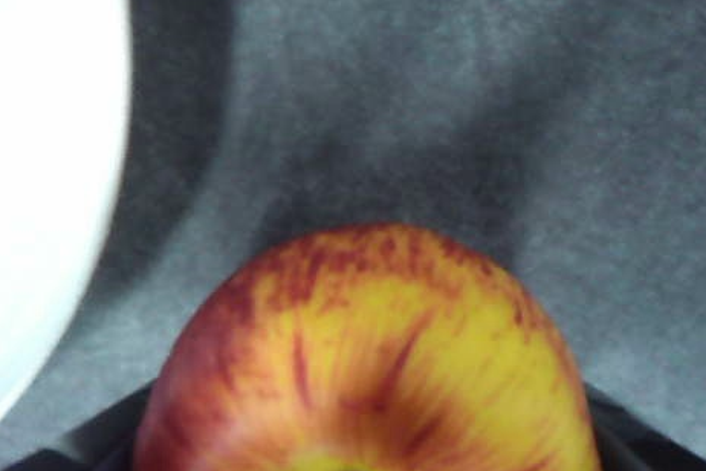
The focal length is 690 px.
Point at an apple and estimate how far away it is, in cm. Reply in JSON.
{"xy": [369, 399], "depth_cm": 8.3}
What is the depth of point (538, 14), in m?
0.129
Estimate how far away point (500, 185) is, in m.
0.139
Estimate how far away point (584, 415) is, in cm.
9.3
